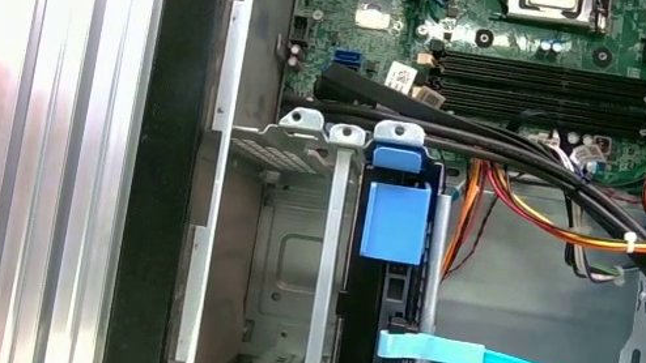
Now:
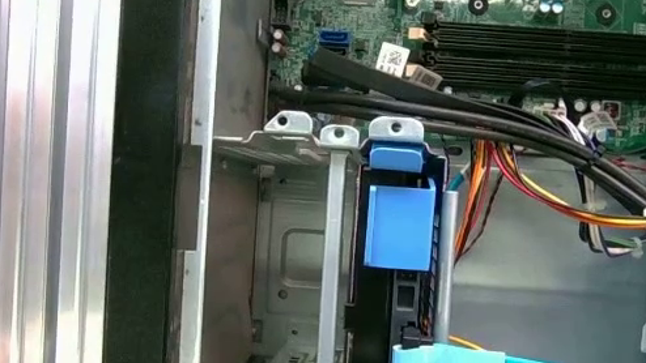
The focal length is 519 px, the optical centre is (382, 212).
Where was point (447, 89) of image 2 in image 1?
[449, 111]
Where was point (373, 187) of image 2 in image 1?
[374, 184]
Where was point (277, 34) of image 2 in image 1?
[295, 49]
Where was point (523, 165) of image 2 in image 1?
[516, 190]
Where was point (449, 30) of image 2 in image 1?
[455, 59]
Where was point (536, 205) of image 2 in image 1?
[525, 228]
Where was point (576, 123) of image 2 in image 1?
[568, 153]
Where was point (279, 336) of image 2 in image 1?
[268, 337]
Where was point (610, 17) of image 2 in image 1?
[605, 60]
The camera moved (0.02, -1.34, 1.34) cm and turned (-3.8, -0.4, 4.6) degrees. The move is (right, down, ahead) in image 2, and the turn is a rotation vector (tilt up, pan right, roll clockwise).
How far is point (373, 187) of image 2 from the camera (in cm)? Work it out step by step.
Match in image 1: (374, 184)
Lens distortion: small
Without the rotation = (374, 184) rotated by (3.8, 0.4, -4.6) degrees = (374, 150)
Parallax in y = 150 - 187 = -37 px
Pixels from centre = 150 - 212 = -62 px
Depth = (focal length × move down - pixels from centre × move ahead) / parallax = (519 × (-1.34) - (-62) × 1.34) / (-37) = (-695.46 - (-83.08)) / (-37) = -612.38 / (-37) = 16.6 cm
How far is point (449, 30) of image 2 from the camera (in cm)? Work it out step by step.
Match in image 1: (455, 59)
Lens distortion: small
Without the rotation = (455, 59) rotated by (3.8, 0.4, -4.6) degrees = (446, 15)
Parallax in y = 15 - 30 = -15 px
Pixels from centre = 15 - 212 = -197 px
Depth = (focal length × move down - pixels from centre × move ahead) / parallax = (519 × (-1.34) - (-197) × 1.34) / (-15) = (-695.46 - (-263.98)) / (-15) = -431.48 / (-15) = 28.8 cm
